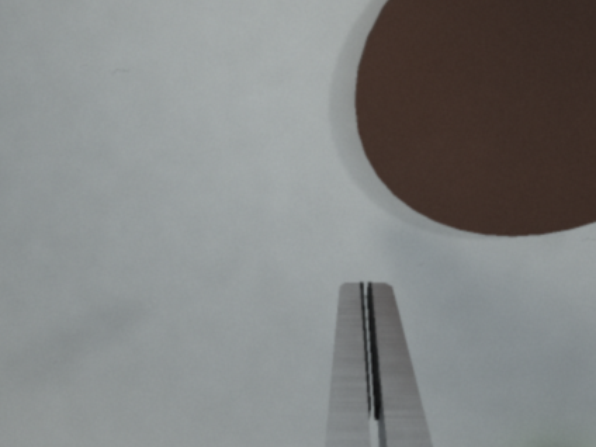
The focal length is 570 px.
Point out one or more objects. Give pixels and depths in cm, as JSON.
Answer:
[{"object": "coaster", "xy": [558, 62], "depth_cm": 13.5}]

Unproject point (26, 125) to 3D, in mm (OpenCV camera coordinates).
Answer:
(-78, -29, 164)

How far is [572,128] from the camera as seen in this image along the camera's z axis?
0.485 ft

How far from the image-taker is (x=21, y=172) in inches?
6.95

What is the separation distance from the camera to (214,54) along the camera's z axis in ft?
0.472

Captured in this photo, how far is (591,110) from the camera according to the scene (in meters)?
0.143

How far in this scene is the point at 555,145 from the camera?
0.152 m

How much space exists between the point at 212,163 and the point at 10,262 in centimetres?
9.1

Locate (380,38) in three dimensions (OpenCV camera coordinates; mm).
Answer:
(20, -45, 134)

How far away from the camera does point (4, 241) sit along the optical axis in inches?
7.84

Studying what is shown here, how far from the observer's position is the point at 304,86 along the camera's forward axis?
0.488 ft

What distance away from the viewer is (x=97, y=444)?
0.996 ft
